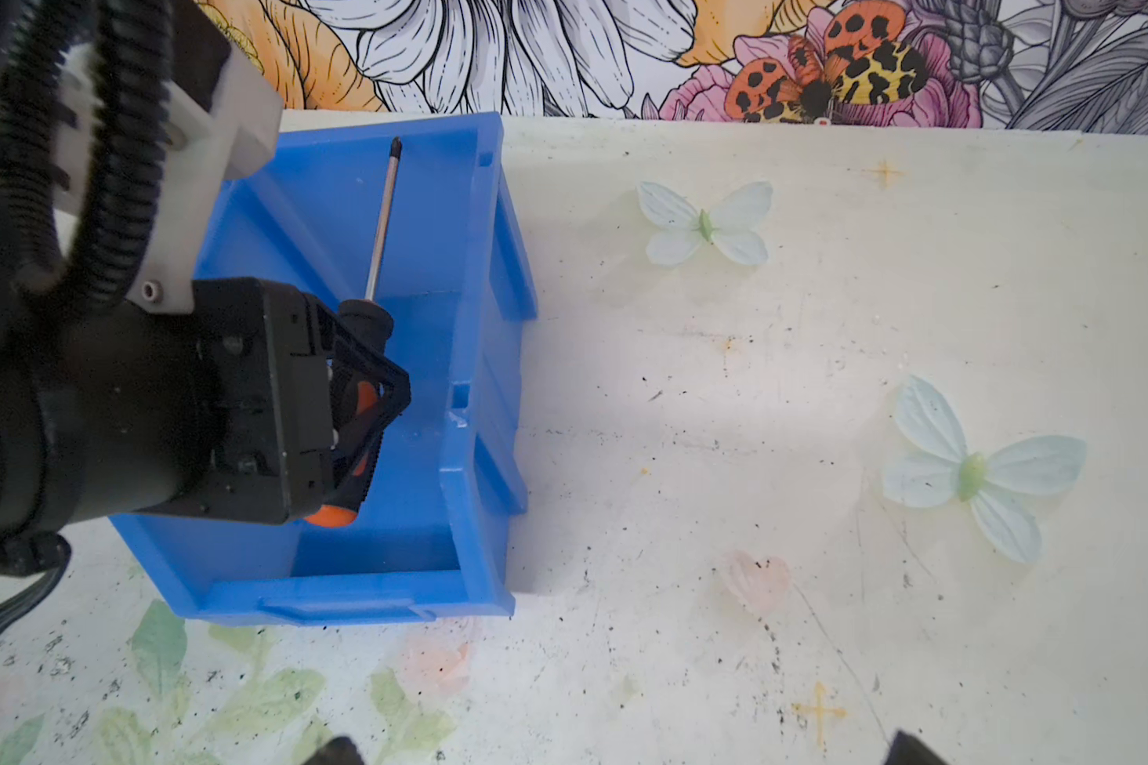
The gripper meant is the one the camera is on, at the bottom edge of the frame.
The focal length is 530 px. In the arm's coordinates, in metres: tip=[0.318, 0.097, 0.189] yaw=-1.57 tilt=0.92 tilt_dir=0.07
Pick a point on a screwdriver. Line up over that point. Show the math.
Screwdriver: at (376, 320)
Where the gripper would land: (648, 742)
Offset right in the picture ≈ -0.120 m
Offset up in the picture ≈ 0.167 m
Picture right, in the arm's axes = (cos(yaw), sin(yaw)) = (cos(-1.57), sin(-1.57)) = (0.001, -1.000)
Picture up, in the arm's axes = (-sin(yaw), cos(yaw)) = (1.000, 0.001)
Move = offset right × picture right + offset up × picture up = -0.120 × (0.001, -1.000) + 0.167 × (1.000, 0.001) = (0.167, 0.120) m
Goal = tip + move = (0.318, 0.097) + (0.167, 0.120) = (0.485, 0.217) m
Length of the move = √(0.167² + 0.120²) = 0.206 m
Lined up to begin with (within 0.02 m)? 0.206 ≥ 0.02, so no
